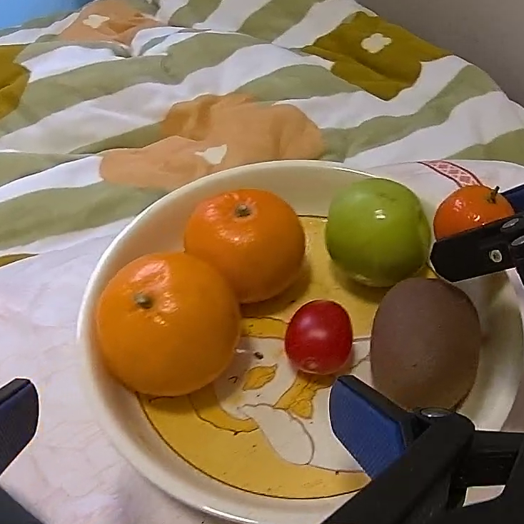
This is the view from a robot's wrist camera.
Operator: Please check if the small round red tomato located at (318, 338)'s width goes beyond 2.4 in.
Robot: no
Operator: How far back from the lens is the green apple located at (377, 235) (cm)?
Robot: 23.5 cm
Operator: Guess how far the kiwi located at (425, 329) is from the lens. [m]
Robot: 0.201 m
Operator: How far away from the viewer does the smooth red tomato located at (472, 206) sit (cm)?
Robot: 19.8 cm
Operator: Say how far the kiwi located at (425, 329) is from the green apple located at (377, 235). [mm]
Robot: 53 mm
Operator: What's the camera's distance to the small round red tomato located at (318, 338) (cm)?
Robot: 22.0 cm
